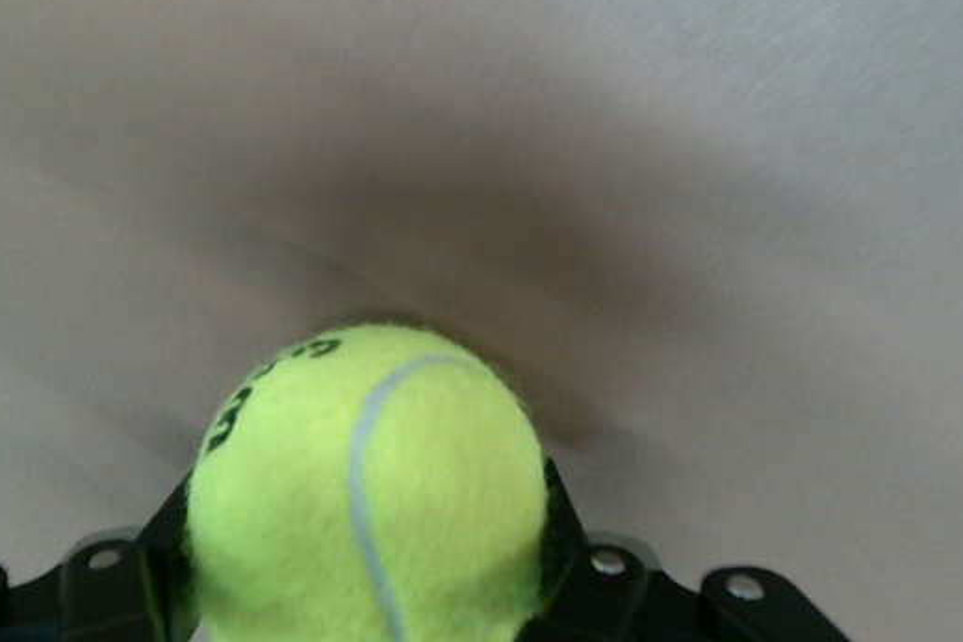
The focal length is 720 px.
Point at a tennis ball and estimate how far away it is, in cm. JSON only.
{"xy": [364, 500], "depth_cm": 10.6}
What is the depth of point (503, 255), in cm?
15.5
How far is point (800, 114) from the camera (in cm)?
13.7
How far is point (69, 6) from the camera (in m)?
0.16
